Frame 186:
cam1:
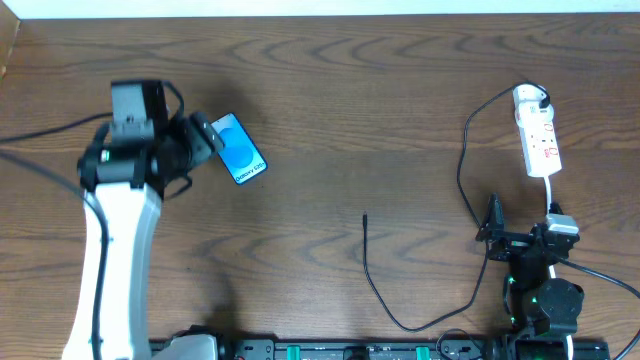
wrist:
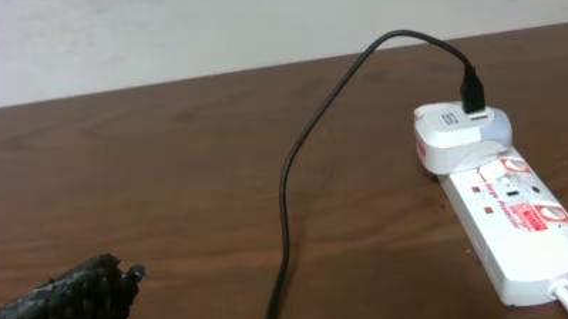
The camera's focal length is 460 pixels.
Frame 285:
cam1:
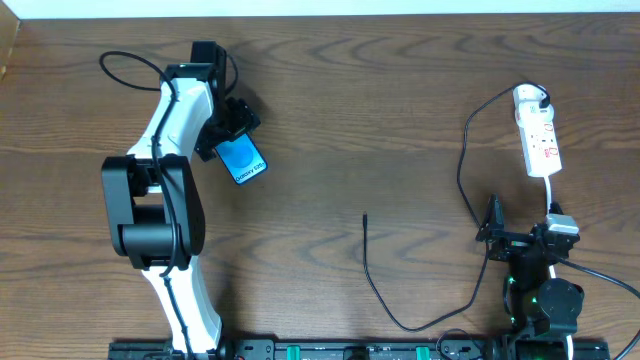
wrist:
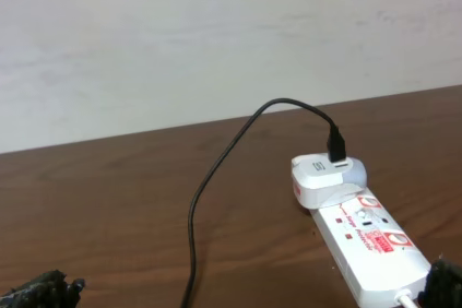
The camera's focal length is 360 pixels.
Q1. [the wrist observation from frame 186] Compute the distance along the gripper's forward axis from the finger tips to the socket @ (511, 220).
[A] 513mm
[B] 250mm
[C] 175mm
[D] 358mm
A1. C

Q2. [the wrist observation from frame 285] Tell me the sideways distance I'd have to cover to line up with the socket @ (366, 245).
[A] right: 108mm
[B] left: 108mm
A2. A

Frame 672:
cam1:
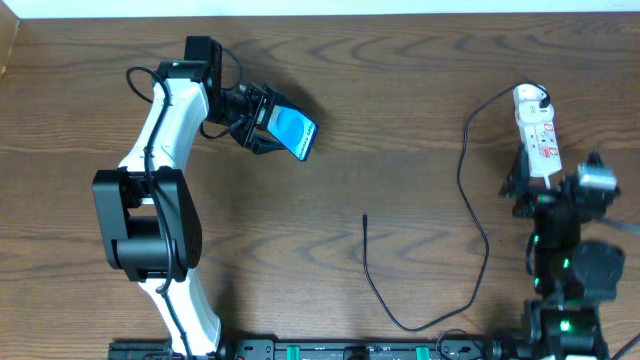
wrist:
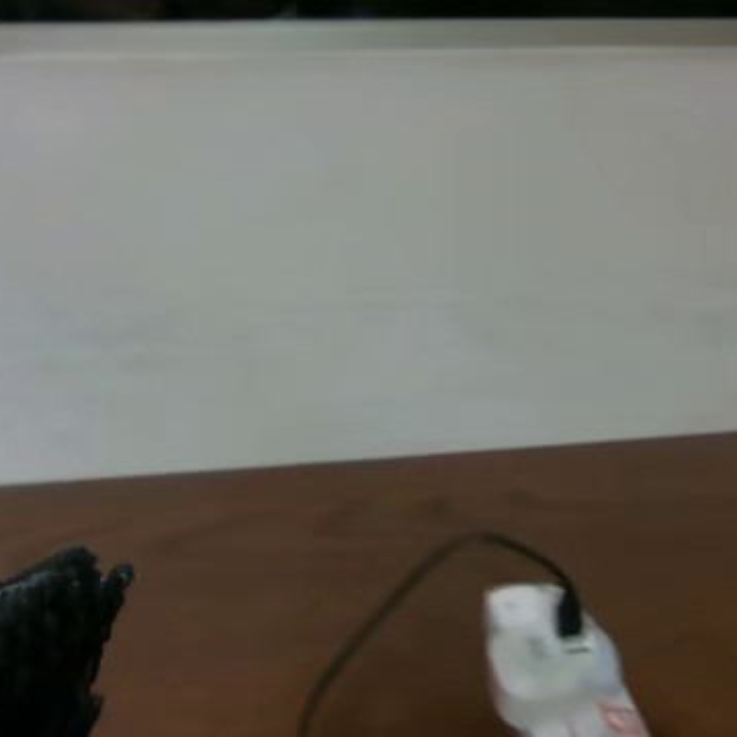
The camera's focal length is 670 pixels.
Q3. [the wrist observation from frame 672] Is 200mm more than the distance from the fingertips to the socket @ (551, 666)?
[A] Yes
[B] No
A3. B

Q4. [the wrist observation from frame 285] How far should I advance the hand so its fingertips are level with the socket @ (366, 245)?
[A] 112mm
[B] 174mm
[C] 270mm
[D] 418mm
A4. B

